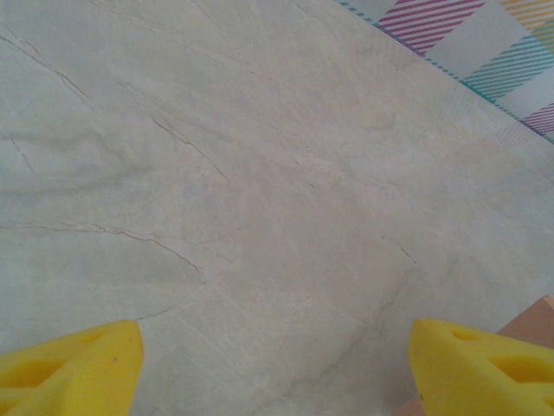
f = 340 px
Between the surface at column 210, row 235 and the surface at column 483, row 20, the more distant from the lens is the surface at column 483, row 20.
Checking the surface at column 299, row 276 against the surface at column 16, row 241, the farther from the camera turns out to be the surface at column 299, row 276.
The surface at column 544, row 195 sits 46.5 cm from the camera.
